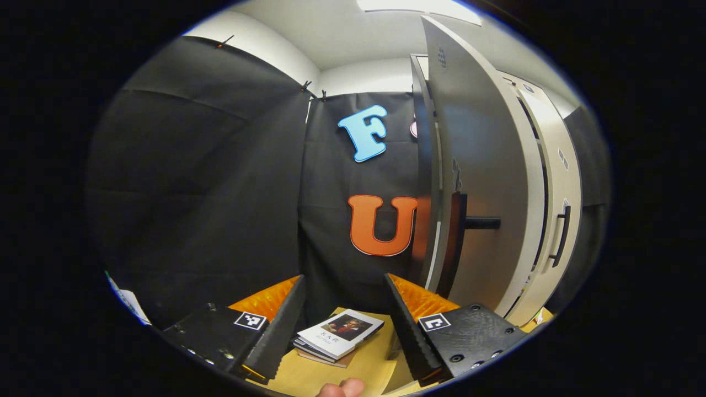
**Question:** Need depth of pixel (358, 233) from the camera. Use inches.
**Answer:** 30.5

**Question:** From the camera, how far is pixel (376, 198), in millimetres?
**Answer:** 791

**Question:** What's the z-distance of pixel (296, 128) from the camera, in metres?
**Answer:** 0.781

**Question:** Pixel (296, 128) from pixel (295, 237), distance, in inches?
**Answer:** 23.7

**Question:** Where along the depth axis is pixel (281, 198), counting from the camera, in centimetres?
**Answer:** 71.0

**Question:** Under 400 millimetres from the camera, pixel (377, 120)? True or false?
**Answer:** false

